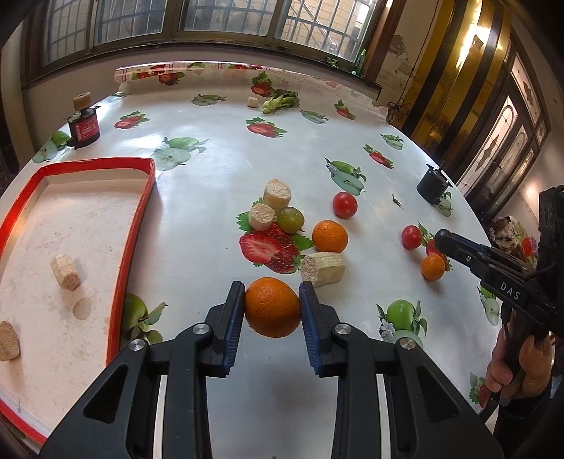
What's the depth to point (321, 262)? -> 17.8 cm.
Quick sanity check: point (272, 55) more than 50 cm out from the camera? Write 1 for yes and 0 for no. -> 1
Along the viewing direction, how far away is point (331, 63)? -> 100.6 cm.
